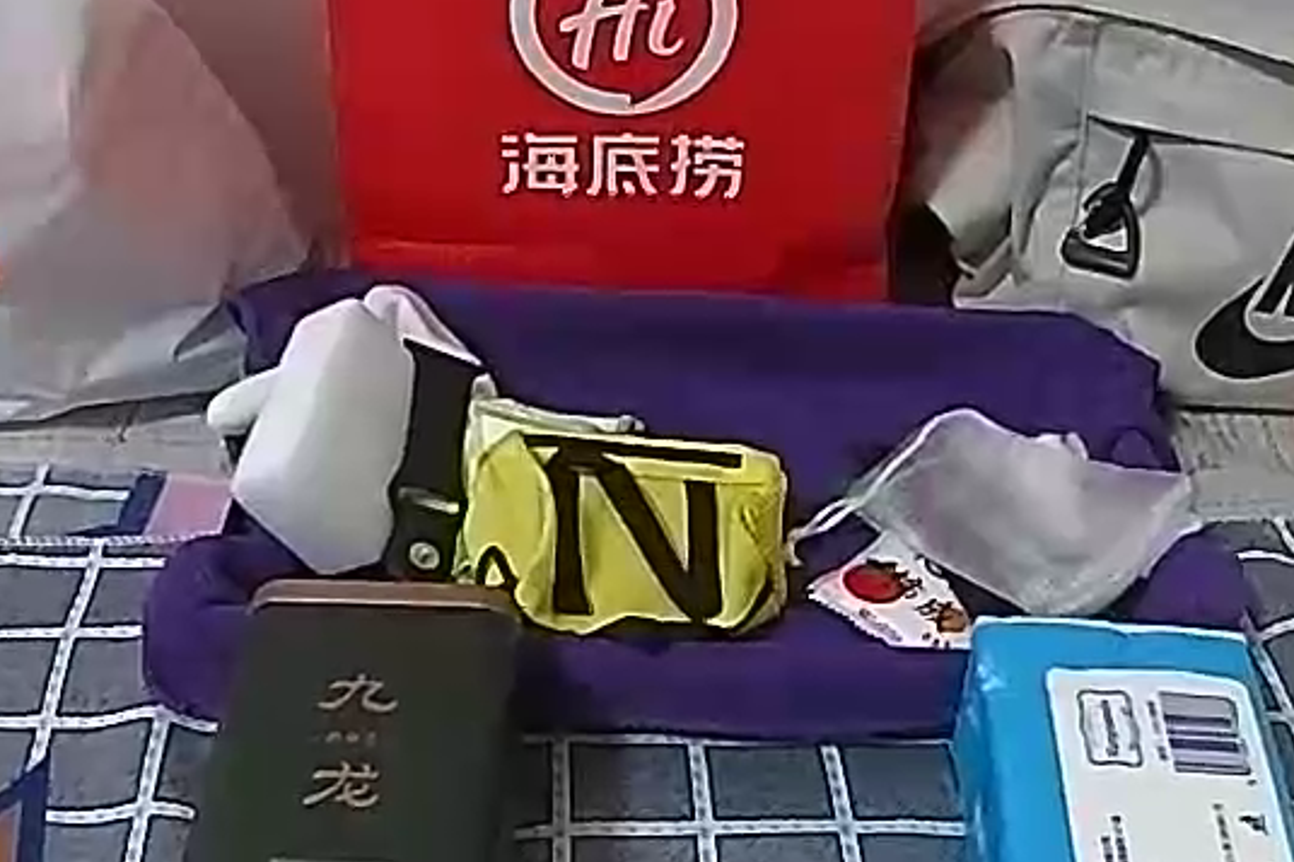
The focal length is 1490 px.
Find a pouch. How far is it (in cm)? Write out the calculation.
Position in the image: (628, 532)
Endpoints: (460, 496), (790, 571)
Apparent size = sqrt((790 - 460)**2 + (571 - 496)**2) = 338 px
True size ~ 11.3 cm
Depth = focal length * true size / apparent size = 1490 * 11.3 / 338 = 49.8 cm
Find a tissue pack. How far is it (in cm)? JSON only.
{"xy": [1135, 834], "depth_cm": 36.9}
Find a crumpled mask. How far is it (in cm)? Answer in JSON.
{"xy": [1015, 496], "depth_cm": 54.1}
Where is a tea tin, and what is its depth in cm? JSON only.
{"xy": [351, 810], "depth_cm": 36.5}
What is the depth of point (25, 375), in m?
0.555
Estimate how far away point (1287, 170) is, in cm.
56.2
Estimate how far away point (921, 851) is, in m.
0.438
